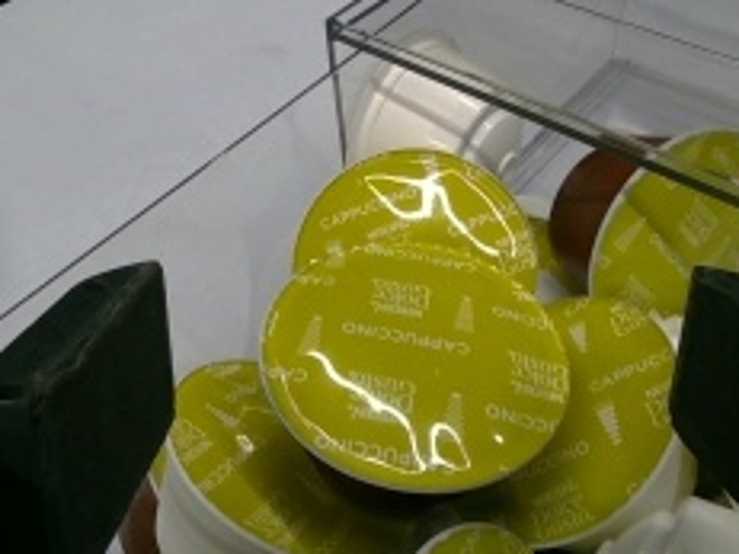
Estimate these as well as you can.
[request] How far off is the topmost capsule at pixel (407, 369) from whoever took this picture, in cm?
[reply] Looks like 11.7 centimetres.
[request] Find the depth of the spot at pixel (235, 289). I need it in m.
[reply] 0.177 metres or so.
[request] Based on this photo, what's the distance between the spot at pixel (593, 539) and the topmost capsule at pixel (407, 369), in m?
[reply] Around 0.042 metres, point to point.
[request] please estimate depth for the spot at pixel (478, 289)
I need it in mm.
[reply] Depth: 131 millimetres.
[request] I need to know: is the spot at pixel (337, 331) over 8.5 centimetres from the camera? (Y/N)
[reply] Y
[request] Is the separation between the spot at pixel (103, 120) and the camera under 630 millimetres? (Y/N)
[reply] Y
